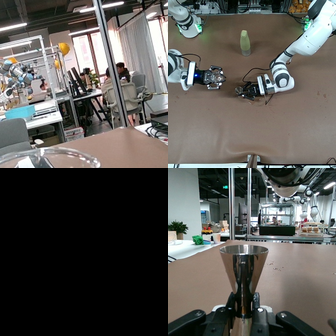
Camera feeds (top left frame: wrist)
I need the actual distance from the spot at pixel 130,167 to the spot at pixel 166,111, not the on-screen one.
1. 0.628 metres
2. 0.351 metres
1
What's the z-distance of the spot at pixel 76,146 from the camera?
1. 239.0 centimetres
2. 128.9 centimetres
2
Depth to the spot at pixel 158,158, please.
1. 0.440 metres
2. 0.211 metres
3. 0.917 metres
3
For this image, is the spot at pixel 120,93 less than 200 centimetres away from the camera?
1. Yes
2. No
1
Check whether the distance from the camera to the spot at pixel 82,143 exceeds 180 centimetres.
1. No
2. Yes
1
